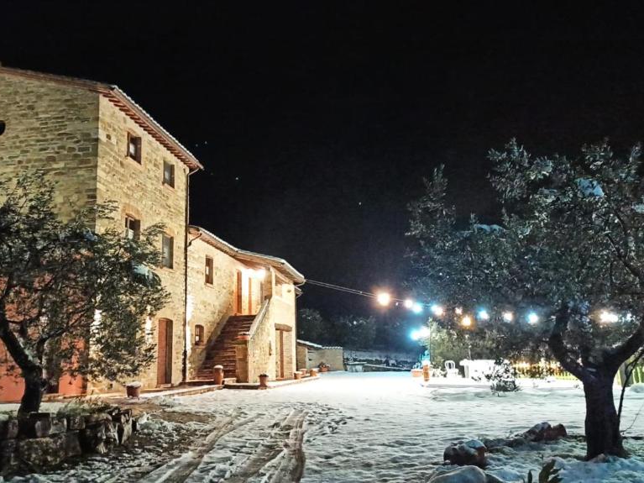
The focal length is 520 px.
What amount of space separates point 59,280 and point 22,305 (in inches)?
26.1

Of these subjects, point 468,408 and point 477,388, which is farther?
point 477,388

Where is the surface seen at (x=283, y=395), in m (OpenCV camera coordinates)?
(-1.09, 4.32, 14.72)

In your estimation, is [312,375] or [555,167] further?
[312,375]

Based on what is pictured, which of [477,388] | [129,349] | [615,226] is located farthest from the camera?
[477,388]

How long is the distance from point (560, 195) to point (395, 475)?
3449 millimetres

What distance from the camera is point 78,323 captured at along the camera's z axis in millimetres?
6588

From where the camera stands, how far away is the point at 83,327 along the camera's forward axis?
6628 mm

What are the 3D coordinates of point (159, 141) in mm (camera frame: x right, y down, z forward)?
(-5264, -3222, 16794)

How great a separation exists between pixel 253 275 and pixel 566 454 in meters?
18.8

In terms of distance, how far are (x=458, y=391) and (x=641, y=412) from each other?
18.8 feet

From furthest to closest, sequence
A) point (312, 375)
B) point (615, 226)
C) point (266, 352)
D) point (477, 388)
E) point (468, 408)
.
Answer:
point (312, 375) → point (266, 352) → point (477, 388) → point (468, 408) → point (615, 226)

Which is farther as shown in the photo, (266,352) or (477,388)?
(266,352)

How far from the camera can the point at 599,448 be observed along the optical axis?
5.56 metres

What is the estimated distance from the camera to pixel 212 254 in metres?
19.8

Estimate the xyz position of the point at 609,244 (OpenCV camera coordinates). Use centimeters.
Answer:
(296, 4, 549)

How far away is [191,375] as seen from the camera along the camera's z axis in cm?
1729

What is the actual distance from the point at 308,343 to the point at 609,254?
87.6ft

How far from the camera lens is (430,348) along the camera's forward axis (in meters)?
25.2

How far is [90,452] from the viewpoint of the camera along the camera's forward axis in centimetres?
646

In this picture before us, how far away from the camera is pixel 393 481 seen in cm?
512

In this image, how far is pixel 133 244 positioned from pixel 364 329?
43.0 metres

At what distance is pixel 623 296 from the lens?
5380mm
